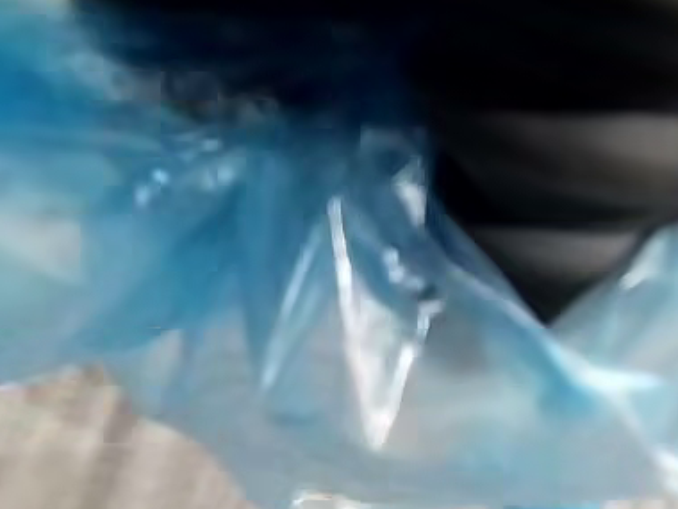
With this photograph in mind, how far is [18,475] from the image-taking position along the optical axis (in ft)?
1.739

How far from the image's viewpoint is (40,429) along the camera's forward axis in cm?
55.1

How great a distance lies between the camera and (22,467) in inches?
21.02

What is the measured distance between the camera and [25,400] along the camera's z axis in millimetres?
551

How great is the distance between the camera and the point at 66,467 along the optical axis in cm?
55.4

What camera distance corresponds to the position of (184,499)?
607 millimetres
